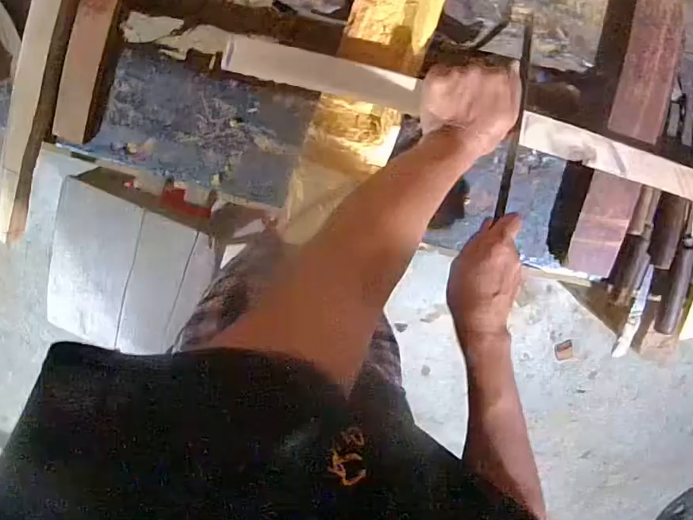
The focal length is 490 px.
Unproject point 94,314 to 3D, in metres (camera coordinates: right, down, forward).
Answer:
(-0.441, 0.110, 0.784)

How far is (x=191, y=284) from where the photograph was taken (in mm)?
742

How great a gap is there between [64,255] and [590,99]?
2.703ft

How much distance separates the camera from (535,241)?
555 mm

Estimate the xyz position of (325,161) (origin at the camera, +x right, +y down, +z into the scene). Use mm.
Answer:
(-22, -99, 486)

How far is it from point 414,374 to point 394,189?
1109mm

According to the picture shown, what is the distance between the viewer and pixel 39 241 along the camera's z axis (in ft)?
4.368

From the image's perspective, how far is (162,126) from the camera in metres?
0.521

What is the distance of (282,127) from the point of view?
1.700 ft

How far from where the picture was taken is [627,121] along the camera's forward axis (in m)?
0.461

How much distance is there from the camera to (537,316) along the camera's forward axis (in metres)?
1.342

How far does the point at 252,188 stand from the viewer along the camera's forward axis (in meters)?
0.545

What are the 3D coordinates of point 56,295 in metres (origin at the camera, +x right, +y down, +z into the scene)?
(-0.522, 0.084, 0.776)

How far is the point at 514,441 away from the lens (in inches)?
16.03
